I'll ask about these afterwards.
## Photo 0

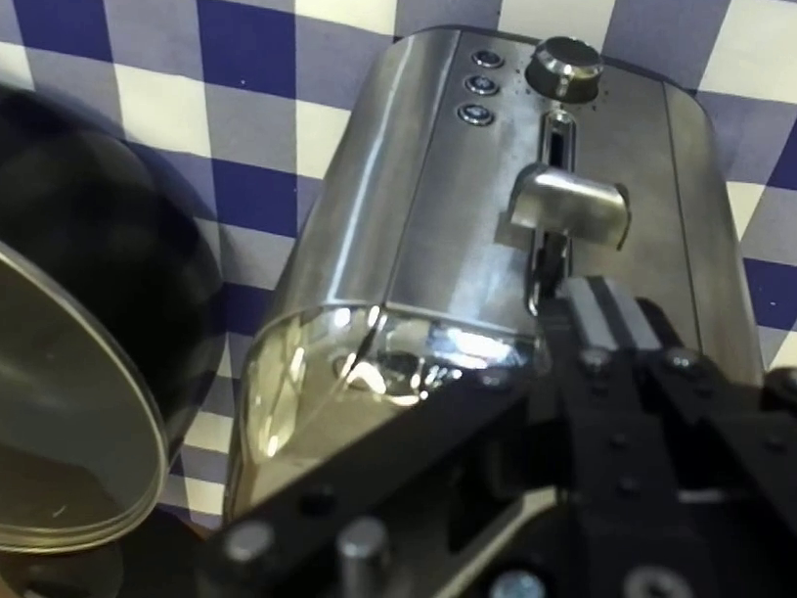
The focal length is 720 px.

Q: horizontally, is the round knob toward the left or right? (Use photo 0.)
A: Right.
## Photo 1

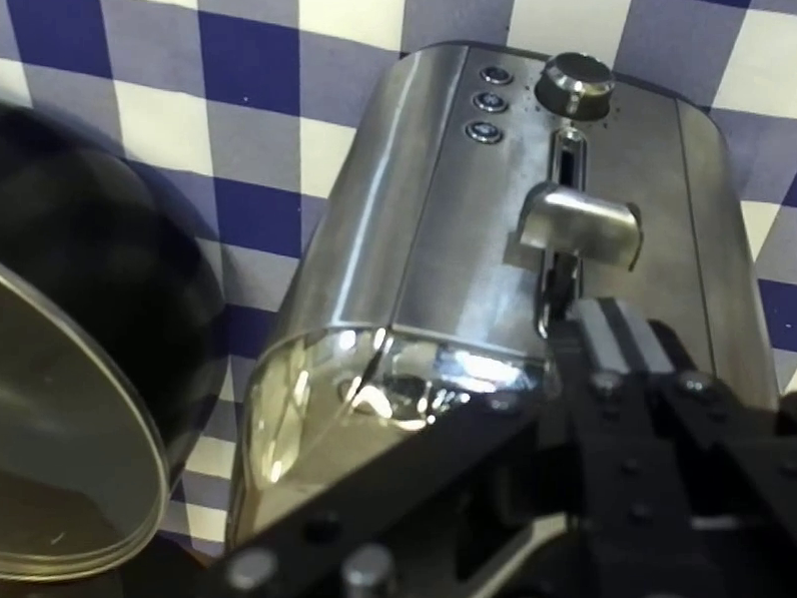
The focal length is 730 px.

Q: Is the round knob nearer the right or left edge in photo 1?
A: Right.
